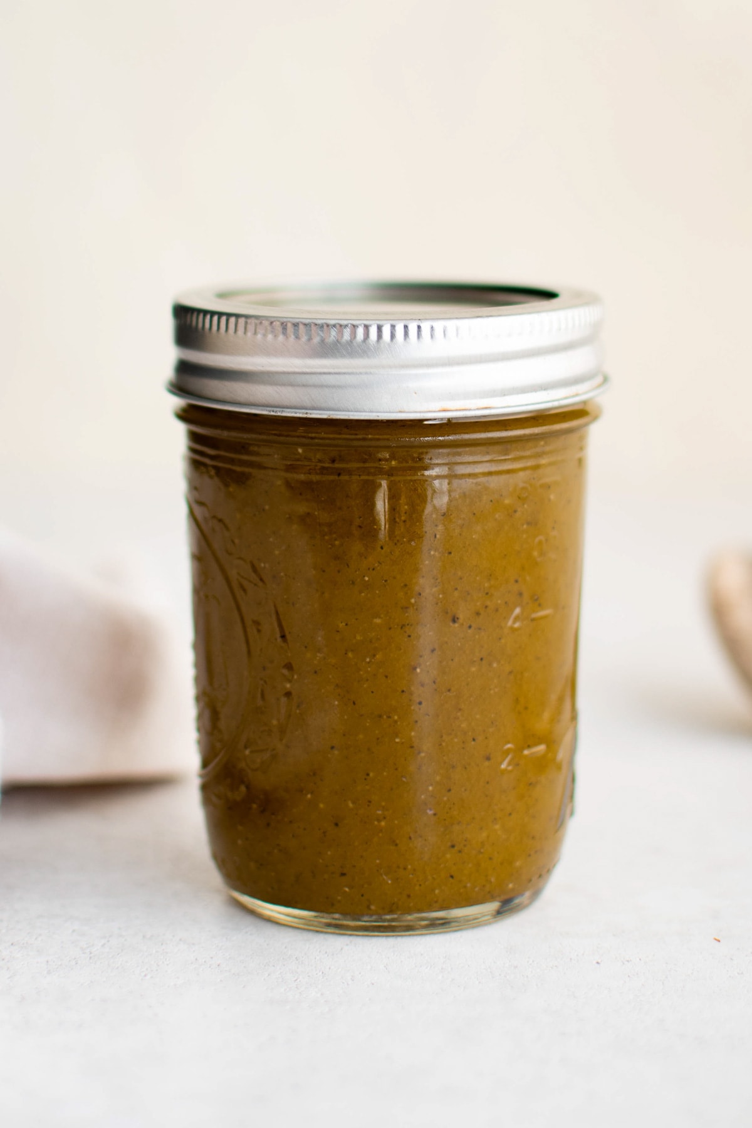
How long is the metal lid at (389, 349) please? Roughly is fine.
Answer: In real life, the metal lid at (389, 349) is about 68 mm long.
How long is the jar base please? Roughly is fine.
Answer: In real life, the jar base is about 51 mm long.
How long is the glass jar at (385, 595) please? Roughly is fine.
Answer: In real life, the glass jar at (385, 595) is about 107 mm long.
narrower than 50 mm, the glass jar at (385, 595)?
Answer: no
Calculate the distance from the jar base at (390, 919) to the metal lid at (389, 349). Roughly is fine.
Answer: Measured in 3D, the distance from the jar base at (390, 919) to the metal lid at (389, 349) is 98 mm.
